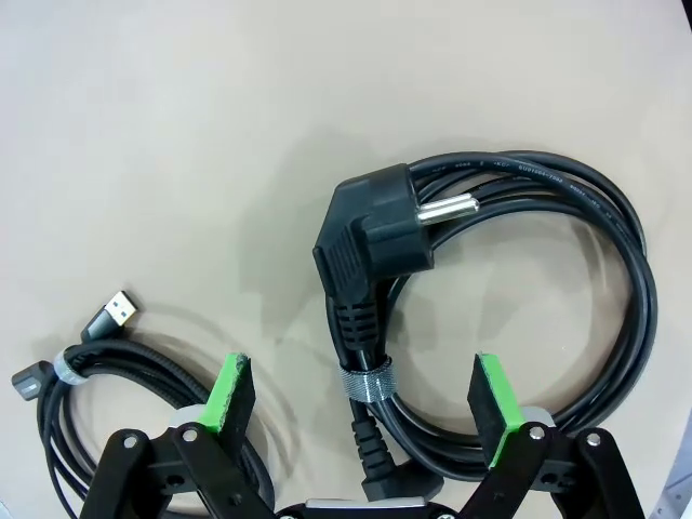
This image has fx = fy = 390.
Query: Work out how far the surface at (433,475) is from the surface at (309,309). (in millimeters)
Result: 96 millimeters
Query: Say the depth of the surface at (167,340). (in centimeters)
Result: The surface at (167,340) sits about 16.5 centimeters away.
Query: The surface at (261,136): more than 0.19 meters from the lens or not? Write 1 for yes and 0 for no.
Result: 0
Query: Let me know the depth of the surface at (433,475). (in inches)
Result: I'd say 6.3 inches.
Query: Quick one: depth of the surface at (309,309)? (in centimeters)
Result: About 16.0 centimeters.
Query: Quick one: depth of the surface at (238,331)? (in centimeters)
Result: The surface at (238,331) sits about 16.3 centimeters away.
